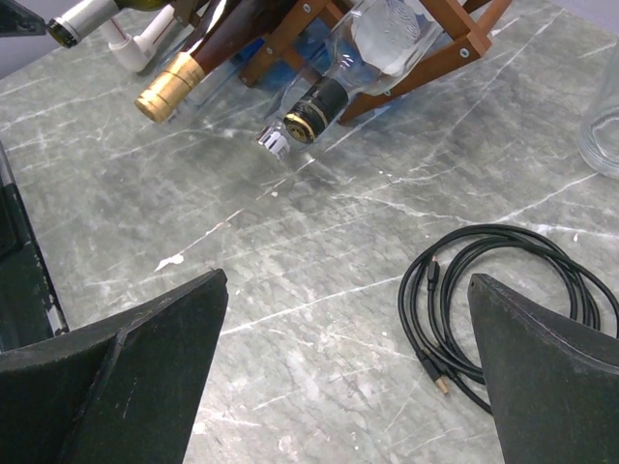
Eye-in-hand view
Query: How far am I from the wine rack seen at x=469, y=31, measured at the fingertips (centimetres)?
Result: I'd put it at 24.7 cm.
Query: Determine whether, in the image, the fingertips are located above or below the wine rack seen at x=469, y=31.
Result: In the image, the fingertips are below the wine rack seen at x=469, y=31.
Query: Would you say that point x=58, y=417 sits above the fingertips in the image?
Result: No.
